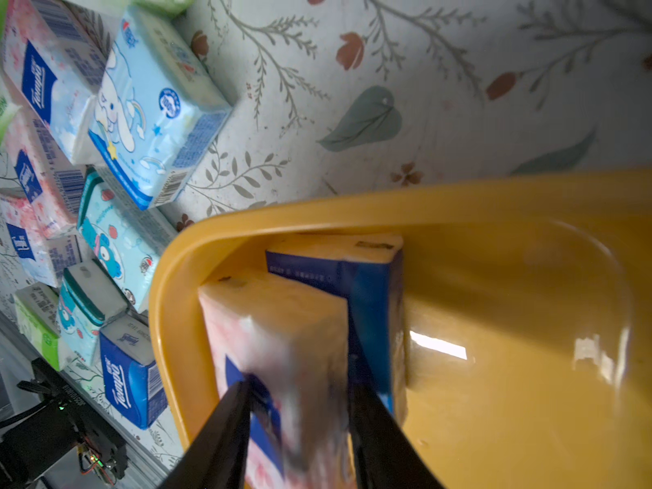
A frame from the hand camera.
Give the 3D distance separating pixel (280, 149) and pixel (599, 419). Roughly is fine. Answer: 6 in or so.
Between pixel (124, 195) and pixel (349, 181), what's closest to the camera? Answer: Pixel (349, 181) is nearer the lens.
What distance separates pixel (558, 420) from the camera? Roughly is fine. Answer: Close to 4 in.
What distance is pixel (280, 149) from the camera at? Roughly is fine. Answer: Somewhere near 5 in.
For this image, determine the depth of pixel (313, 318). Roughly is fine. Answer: Approximately 3 in.
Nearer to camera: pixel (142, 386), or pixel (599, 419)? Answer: That would be pixel (599, 419).
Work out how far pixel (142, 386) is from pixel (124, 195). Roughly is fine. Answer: Straight line: 5 in.
